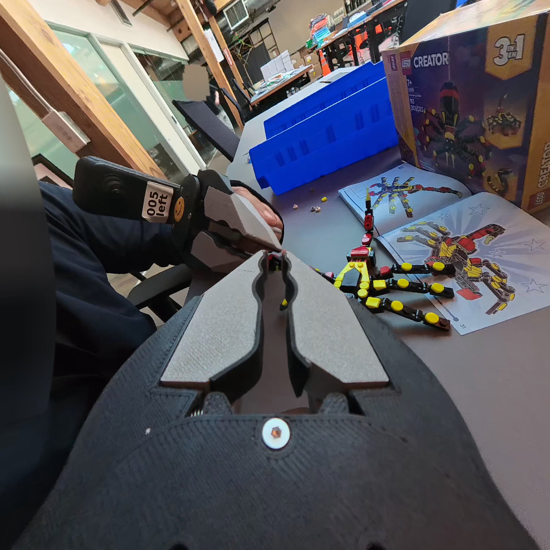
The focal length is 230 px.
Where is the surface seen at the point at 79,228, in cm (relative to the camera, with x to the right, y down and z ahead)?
(-29.4, -7.0, 34.7)

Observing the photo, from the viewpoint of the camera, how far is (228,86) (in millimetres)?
4202

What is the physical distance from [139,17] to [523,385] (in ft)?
23.421

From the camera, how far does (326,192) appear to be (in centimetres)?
39.1

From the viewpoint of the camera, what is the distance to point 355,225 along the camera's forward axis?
0.296 metres

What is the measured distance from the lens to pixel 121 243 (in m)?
0.386

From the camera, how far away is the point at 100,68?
130.00 inches

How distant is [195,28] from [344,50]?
2.938m

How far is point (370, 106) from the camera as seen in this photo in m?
0.349

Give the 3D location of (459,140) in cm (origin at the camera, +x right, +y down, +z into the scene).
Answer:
(17.5, -12.8, 21.8)

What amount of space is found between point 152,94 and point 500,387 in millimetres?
5824

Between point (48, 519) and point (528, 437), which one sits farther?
point (528, 437)

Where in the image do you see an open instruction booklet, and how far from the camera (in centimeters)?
[476, 261], 19.0 centimeters

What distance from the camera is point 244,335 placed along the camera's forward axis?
78 millimetres

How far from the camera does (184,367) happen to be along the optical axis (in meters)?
0.068

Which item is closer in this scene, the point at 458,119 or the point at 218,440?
the point at 218,440

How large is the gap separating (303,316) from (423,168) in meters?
0.322
